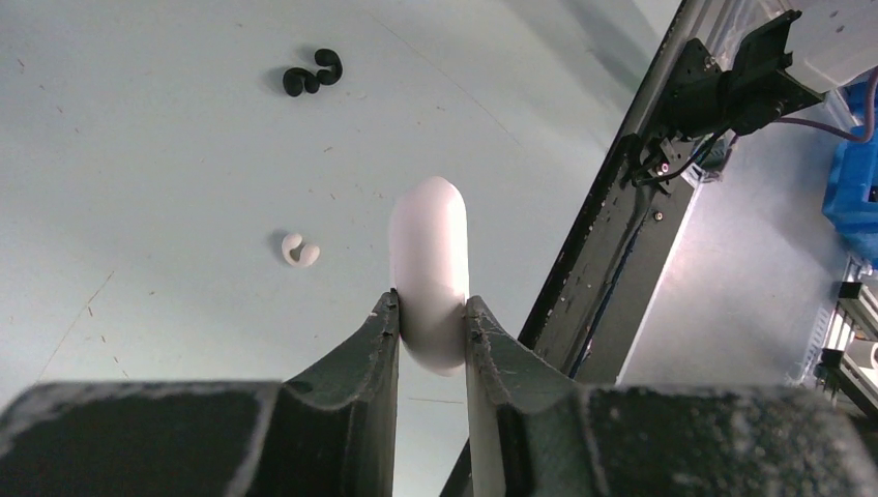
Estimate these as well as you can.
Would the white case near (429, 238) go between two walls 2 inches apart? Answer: Yes.
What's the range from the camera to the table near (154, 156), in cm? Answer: Maybe 30.1 centimeters.
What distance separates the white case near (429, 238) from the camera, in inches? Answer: 5.3 inches, roughly.
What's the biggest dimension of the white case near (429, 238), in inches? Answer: About 2.4 inches.
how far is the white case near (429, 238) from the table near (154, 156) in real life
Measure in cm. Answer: It comes to 26.0 centimeters.
